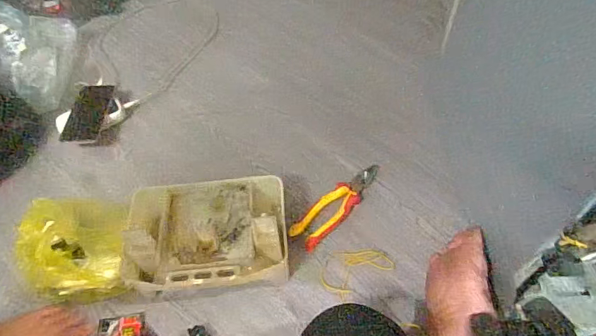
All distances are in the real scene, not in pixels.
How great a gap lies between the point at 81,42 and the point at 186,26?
0.26 meters

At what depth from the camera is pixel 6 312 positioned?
0.63 metres

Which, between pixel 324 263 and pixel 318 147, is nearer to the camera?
pixel 324 263

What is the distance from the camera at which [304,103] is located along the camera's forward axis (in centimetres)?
88.9

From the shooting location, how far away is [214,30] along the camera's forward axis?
1.08 m

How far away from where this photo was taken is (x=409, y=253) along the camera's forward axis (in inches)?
26.31

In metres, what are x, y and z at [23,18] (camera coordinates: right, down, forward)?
(-0.641, -0.350, 0.970)

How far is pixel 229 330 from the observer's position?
61.9 cm

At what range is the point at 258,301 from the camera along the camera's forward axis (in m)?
0.65

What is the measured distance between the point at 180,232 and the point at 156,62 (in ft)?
1.73

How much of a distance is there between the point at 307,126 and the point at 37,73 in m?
0.57

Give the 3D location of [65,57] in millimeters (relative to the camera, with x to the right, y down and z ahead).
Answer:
(-526, -250, 942)

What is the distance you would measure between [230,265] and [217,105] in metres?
0.42

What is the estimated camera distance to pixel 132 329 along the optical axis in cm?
62.3

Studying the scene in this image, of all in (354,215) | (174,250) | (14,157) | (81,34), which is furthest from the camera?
(81,34)

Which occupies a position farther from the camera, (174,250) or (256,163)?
(256,163)

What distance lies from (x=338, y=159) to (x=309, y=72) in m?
0.26

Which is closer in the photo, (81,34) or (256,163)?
(256,163)

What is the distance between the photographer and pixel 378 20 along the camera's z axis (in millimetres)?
1089

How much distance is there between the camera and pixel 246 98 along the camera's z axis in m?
0.92

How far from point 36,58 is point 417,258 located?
85.2 centimetres

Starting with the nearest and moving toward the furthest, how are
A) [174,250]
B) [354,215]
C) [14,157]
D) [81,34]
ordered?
[174,250], [354,215], [14,157], [81,34]

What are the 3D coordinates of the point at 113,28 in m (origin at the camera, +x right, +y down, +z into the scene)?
(-0.468, -0.353, 1.056)
